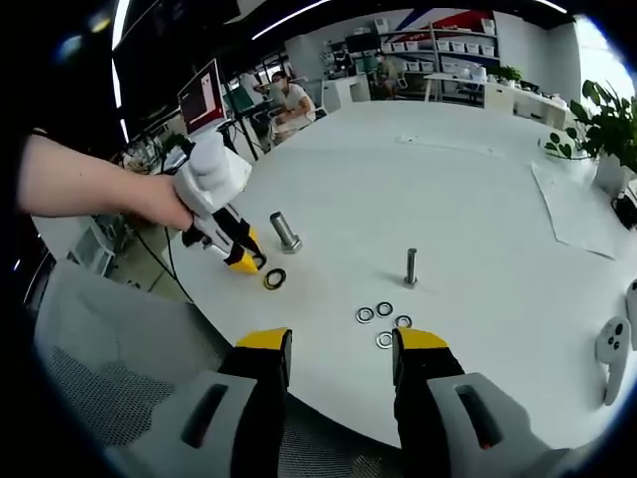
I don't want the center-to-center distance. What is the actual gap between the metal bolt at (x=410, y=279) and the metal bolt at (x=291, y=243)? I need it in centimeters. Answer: 16.0 centimetres
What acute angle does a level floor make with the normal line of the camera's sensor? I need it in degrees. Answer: 43°
